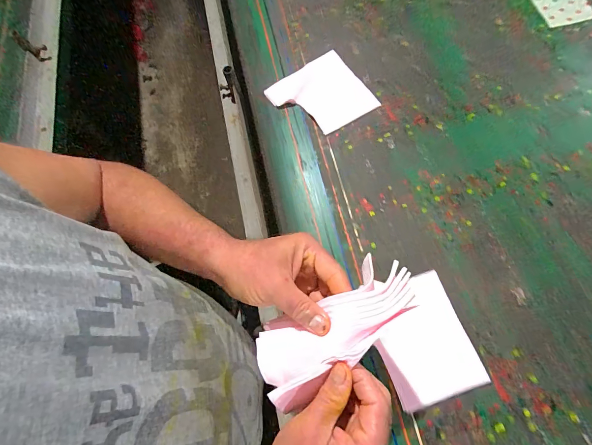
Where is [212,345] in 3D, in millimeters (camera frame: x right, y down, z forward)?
(-92, 135, 341)

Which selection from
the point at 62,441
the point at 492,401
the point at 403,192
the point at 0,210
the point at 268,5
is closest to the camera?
the point at 62,441

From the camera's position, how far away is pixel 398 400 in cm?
42.8

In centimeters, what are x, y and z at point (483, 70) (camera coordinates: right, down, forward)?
(36.8, -29.9, 60.6)

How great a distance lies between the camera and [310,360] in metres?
0.277

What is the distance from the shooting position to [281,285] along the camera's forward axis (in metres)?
0.280

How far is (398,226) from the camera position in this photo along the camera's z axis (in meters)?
0.514

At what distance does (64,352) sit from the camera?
0.209 meters

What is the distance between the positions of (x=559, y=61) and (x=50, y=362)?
88.5cm

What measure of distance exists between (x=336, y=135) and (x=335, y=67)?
0.138 metres

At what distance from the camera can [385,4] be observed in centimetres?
67.3

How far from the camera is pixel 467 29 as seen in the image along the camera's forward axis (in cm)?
65.3

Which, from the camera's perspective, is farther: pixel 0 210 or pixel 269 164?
pixel 269 164

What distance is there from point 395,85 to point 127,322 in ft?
1.940

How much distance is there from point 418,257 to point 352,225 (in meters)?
0.115

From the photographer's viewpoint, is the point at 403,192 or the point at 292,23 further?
the point at 292,23

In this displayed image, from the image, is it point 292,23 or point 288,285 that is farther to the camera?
point 292,23

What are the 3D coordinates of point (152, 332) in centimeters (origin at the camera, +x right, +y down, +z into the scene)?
(-12.8, 9.8, 27.5)

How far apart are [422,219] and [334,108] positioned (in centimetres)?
26.1

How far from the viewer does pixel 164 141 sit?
1.661 m

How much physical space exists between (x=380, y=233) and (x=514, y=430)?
12.46 inches

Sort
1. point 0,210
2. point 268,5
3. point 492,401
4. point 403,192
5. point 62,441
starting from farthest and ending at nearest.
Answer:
point 268,5 → point 403,192 → point 492,401 → point 0,210 → point 62,441

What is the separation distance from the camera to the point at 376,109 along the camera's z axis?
579mm
